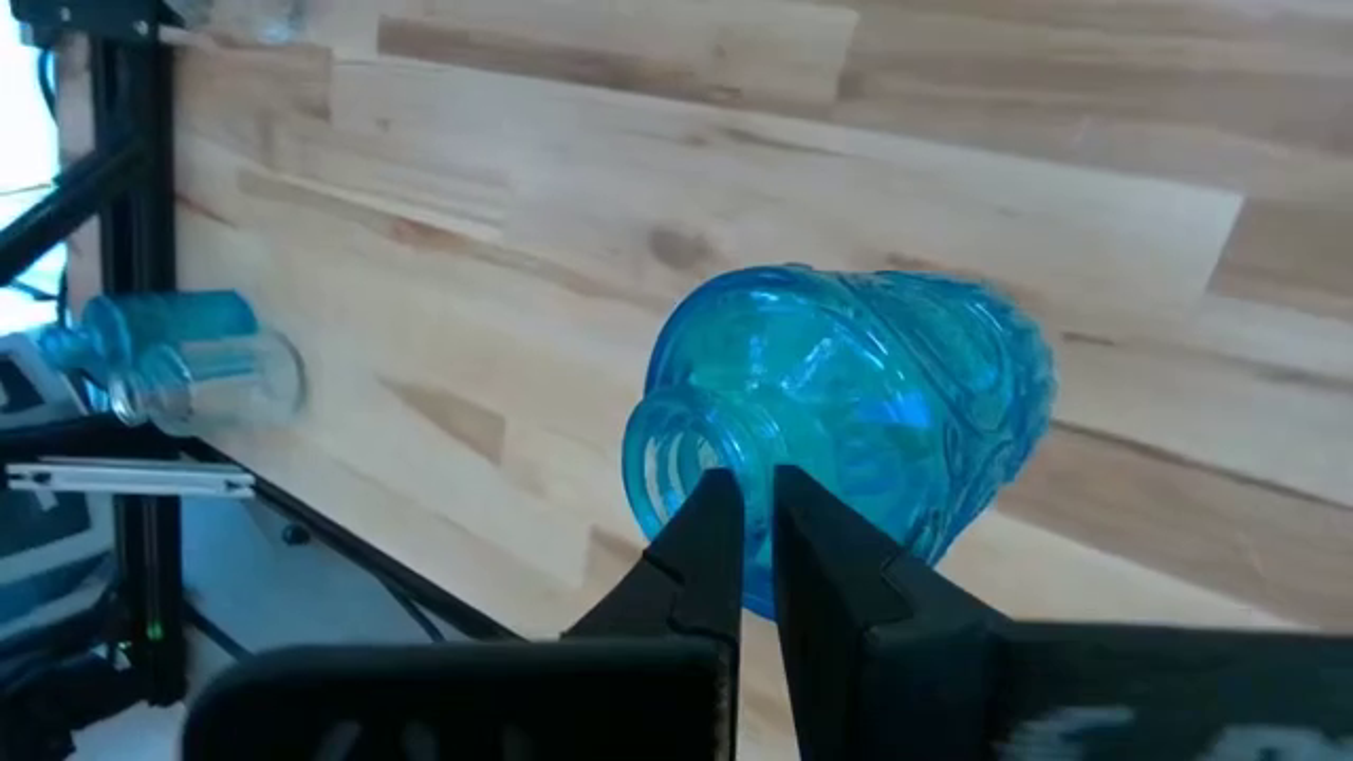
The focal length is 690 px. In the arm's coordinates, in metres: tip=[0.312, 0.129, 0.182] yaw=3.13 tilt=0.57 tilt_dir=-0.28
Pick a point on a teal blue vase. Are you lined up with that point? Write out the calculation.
Teal blue vase: at (859, 432)
Going straight down, the gripper lands at: (802, 465)
Gap right in the picture ≈ 0.007 m
Gap up in the picture ≈ 0.005 m
Picture right, in the arm's axes = (cos(yaw), sin(yaw)) = (cos(3.13), sin(3.13)) = (-1.000, 0.012)
Picture up, in the arm's axes = (-sin(yaw), cos(yaw)) = (-0.012, -1.000)
Move = gap right · picture right + gap up · picture up = 0.007 · (-1.000, 0.012) + 0.005 · (-0.012, -1.000) = (-0.007, -0.005) m
Target = tip + move = (0.312, 0.129) + (-0.007, -0.005) = (0.305, 0.124) m
Length of the move = √((-0.007)² + (-0.005)²) = 0.009 m
Lined up (within 0.02 m)? 0.009 < 0.02, so yes
